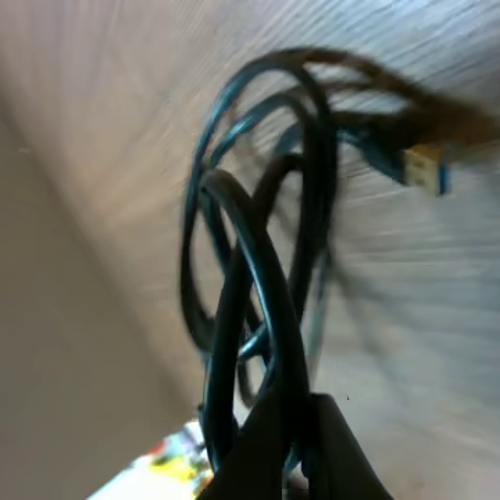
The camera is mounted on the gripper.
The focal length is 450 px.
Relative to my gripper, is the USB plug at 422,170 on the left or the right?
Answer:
right
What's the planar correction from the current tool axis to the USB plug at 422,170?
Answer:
3.6 cm right, 3.7 cm up
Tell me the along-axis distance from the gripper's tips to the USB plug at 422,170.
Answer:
5.8 cm
